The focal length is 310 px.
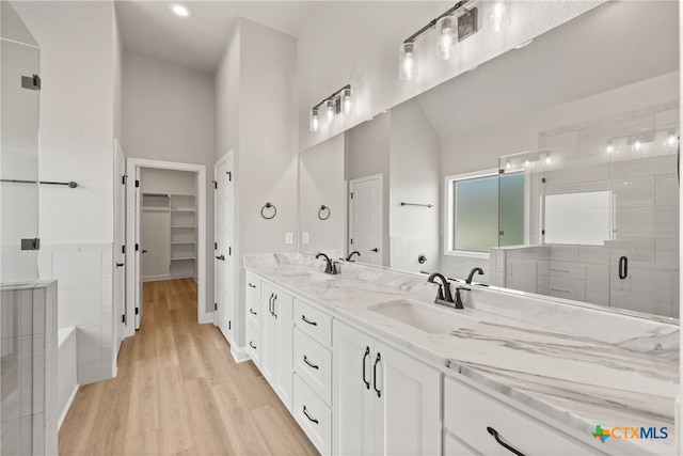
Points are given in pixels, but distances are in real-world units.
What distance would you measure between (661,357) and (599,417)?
52 cm

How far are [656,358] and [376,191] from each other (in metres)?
1.54

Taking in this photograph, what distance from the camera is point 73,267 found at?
2525 millimetres

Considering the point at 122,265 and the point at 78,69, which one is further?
the point at 122,265

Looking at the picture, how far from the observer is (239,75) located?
2.94m

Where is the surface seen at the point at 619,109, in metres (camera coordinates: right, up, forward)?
(0.92, 0.39, 1.02)

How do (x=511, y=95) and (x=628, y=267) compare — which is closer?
(x=628, y=267)

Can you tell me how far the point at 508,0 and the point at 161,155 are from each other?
3.78 metres

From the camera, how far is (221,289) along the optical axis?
3.64 m

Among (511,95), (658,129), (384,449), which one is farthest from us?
(511,95)

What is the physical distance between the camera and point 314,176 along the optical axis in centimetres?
297

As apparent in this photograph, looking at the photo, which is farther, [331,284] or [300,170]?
[300,170]

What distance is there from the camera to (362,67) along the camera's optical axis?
2.24 meters

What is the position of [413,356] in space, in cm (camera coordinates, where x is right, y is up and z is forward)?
(24, -43, 104)

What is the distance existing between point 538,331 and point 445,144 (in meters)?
0.97

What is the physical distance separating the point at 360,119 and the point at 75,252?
253 cm

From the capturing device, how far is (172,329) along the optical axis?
3727 mm

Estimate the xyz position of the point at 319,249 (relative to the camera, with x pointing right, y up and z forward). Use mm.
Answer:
(-201, -196, 2846)

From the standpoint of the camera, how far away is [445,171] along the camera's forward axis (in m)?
1.63

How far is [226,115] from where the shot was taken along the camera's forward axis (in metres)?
3.38

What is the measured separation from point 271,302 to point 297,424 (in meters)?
0.79

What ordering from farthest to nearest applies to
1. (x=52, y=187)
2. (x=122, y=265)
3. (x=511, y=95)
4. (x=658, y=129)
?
(x=122, y=265) → (x=52, y=187) → (x=511, y=95) → (x=658, y=129)

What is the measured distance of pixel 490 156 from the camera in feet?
4.79
